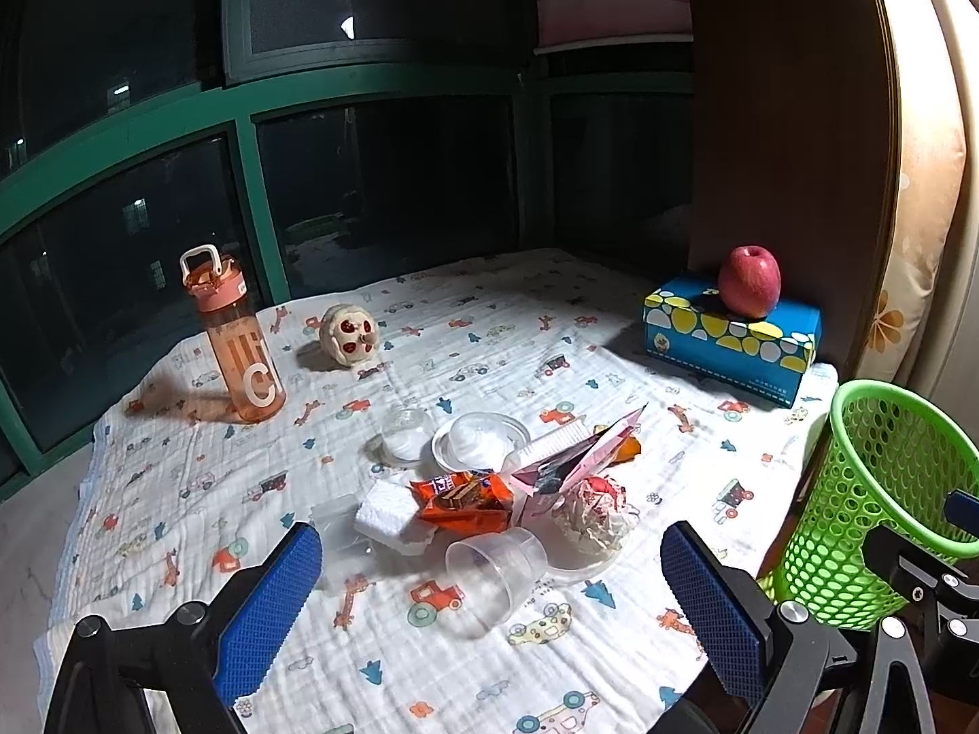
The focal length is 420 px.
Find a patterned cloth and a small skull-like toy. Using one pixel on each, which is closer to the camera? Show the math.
Patterned cloth: at (384, 717), depth ≈ 20.9 cm
Small skull-like toy: at (350, 330), depth ≈ 54.4 cm
Depths: 20.9 < 54.4
Answer: patterned cloth
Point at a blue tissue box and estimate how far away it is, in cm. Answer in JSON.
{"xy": [765, 358], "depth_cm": 39.6}
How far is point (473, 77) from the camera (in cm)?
65.6
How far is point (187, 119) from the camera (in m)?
0.398
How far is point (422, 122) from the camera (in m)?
0.673
